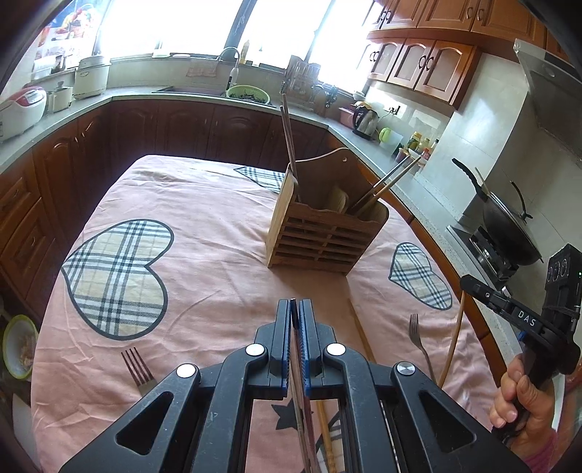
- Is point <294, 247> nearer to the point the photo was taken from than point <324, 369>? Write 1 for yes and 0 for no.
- 0
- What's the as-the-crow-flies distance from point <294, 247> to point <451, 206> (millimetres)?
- 889 millimeters
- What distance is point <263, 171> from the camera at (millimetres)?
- 568 millimeters
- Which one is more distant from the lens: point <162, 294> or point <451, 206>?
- point <451, 206>
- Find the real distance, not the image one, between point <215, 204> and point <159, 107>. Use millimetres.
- 1124 millimeters
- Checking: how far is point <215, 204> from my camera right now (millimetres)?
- 398 millimeters
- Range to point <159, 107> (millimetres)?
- 936 millimeters
